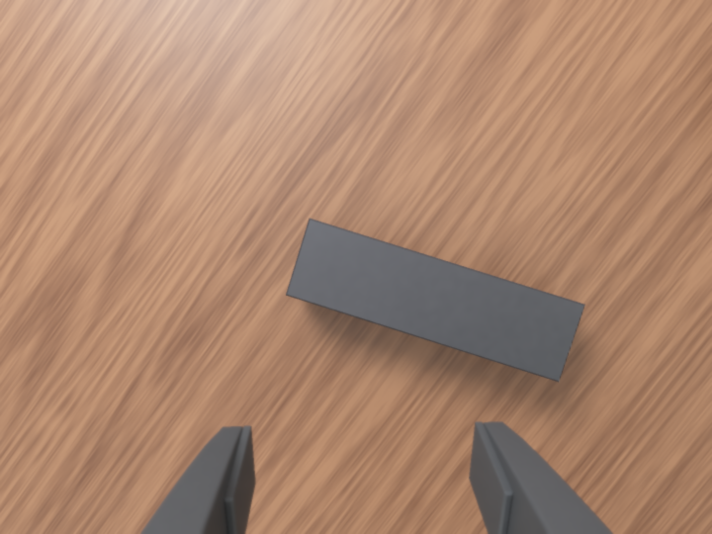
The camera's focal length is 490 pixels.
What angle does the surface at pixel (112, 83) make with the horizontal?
roughly 0 degrees
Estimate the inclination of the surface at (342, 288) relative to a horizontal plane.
roughly 0 degrees
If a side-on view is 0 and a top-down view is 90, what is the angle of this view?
roughly 87 degrees
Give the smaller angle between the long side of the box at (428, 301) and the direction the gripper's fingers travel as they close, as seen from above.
roughly 18 degrees
